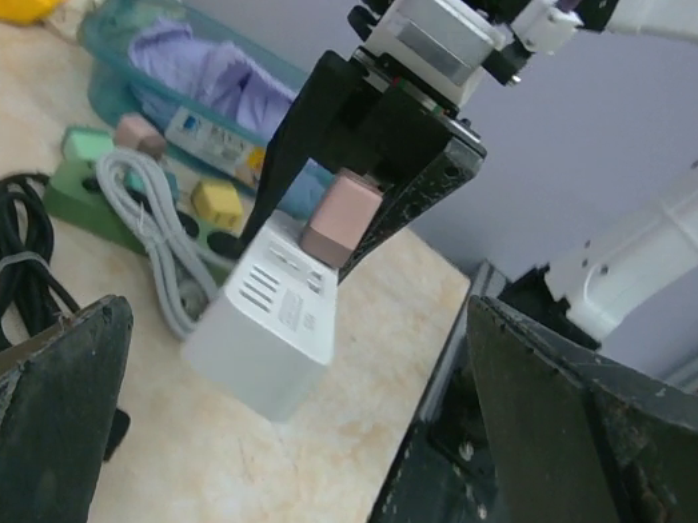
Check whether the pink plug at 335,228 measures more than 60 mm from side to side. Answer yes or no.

No

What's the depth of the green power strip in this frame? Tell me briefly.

Close to 463 mm.

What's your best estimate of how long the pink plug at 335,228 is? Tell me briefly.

It comes to about 48 mm.

